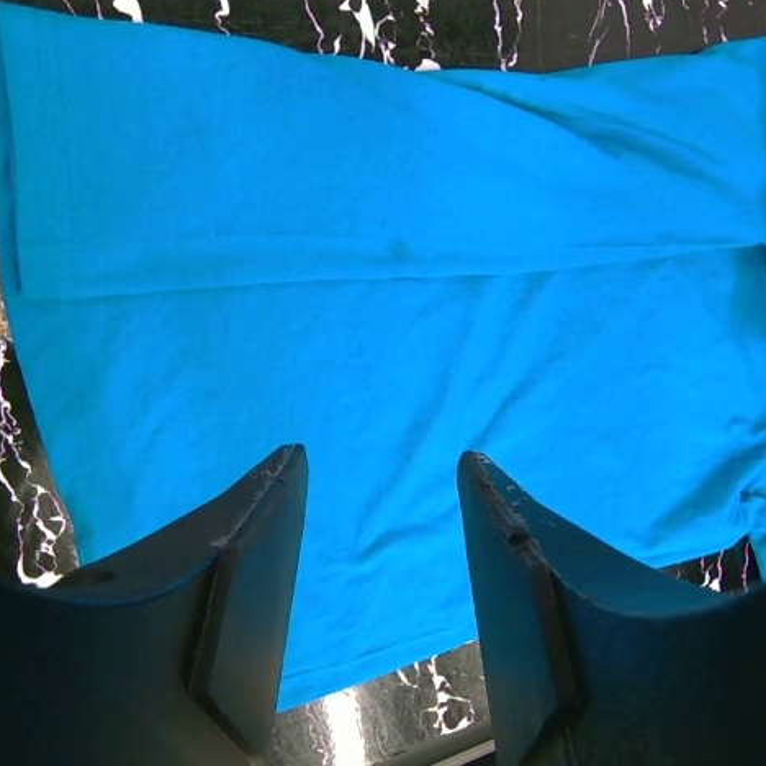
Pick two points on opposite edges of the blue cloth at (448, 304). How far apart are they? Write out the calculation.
Actual span: about 32.2 cm
Edges: (448, 71), (448, 648)
Span in the image = 648 - 71 = 577 px
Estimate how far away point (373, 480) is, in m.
0.341
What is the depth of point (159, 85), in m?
0.256
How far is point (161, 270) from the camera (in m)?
0.276
